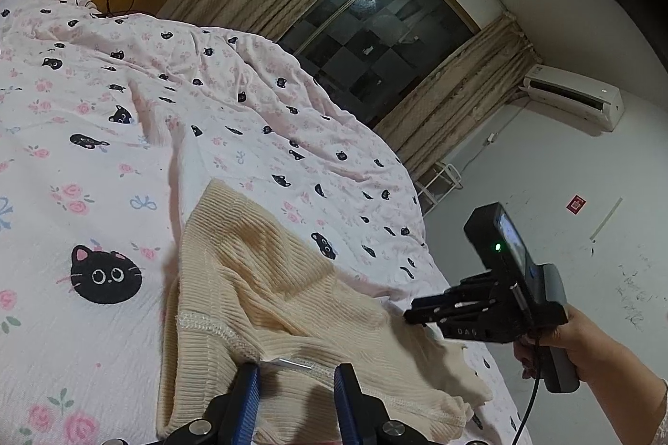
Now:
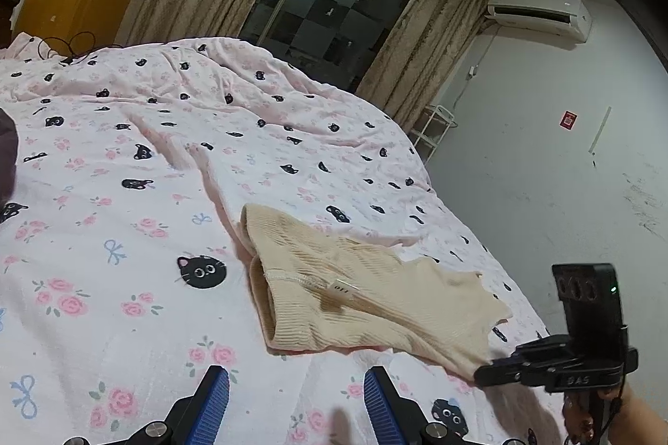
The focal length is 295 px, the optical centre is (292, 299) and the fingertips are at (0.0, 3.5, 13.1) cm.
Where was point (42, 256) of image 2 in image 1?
out of view
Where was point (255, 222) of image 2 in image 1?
[204, 217]
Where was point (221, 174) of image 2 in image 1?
[190, 155]
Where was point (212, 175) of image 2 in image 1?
[180, 154]
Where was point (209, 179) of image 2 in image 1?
[177, 159]
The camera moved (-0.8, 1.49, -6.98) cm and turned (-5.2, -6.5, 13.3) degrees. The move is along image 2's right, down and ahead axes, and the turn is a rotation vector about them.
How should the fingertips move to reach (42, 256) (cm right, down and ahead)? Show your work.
Match in image 1: out of view, so can't triangulate
Depth ≈ 12.0 cm
Right of the camera ≈ -14.2 cm
Down from the camera ≈ -2.4 cm
Offset = (right, down, depth) - fingertips = (-14.2, -2.4, 12.0) - (0.0, 3.5, 13.1) = (-14.2, -5.9, -1.1) cm
Between the fingers? no
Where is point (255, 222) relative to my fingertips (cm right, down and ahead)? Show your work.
Match in image 1: (204, 217)
Lens distortion: small
Without the rotation = (204, 217) rotated by (5.2, 6.5, -13.3) degrees = (218, 209)
Shift in x = 218 - 255 = -37 px
Pixels from centre = 218 - 292 = -74 px
Depth = (focal length · move right - pixels from centre · move ahead) / shift = (295 · (-0.8) - (-74) · (-6.98)) / (-37) = (-236 - 516.52) / (-37) = -752.52 / (-37) = 20.3 cm
Right of the camera ≈ -2.7 cm
Down from the camera ≈ -5.5 cm
Offset = (right, down, depth) - fingertips = (-2.7, -5.5, 20.3) - (0.0, 3.5, 13.1) = (-2.7, -9.0, 7.2) cm
Between the fingers? no
